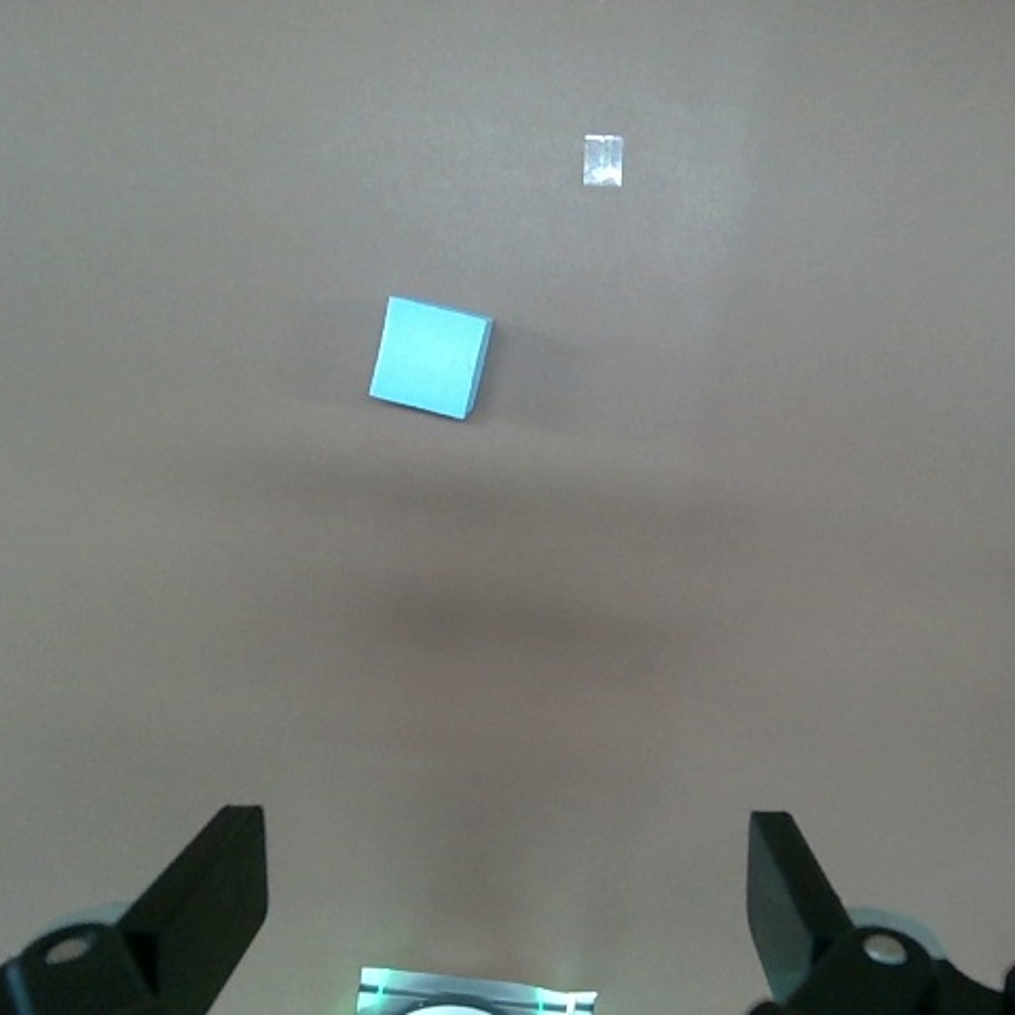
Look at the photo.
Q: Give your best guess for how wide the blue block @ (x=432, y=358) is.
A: 6.1 cm
